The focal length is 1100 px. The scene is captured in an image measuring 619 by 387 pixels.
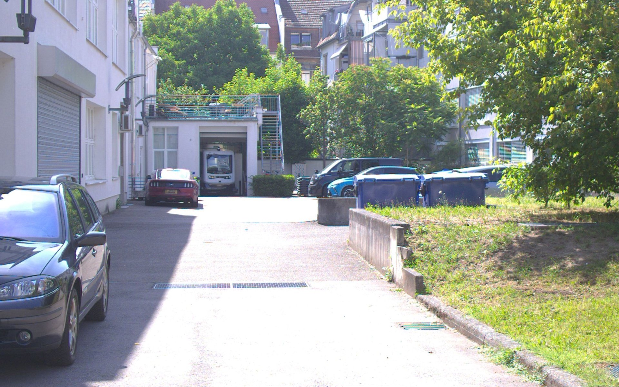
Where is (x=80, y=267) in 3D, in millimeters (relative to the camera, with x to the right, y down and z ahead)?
(-1763, 600, 8569)

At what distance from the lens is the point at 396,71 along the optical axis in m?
63.7

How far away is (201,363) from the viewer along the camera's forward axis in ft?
29.2

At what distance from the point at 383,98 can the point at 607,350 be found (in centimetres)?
5387

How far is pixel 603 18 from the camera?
12798mm

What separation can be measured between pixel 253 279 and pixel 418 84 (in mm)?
48292

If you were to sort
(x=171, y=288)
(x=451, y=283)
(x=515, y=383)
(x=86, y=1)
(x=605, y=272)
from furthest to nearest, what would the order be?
(x=86, y=1), (x=171, y=288), (x=451, y=283), (x=605, y=272), (x=515, y=383)

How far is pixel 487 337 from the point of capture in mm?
10009

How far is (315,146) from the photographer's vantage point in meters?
67.9

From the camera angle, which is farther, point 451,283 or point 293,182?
point 293,182

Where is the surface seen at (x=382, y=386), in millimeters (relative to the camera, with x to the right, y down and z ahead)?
(540, 1405, 7945)

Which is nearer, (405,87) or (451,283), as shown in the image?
(451,283)

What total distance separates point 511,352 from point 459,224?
6.52 meters

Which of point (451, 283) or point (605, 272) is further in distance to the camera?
point (451, 283)

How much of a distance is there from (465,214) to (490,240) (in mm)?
3390

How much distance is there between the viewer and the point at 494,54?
628 inches

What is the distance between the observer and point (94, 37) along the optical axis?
27610 millimetres

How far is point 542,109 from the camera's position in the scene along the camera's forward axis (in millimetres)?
15100

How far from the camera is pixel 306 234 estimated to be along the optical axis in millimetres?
24017

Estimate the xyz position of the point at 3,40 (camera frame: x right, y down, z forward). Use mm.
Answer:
(-4270, -2076, 15535)

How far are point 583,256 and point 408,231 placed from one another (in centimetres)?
250

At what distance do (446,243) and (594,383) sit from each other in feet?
23.9

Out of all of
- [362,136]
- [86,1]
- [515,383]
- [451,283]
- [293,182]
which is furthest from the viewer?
[362,136]
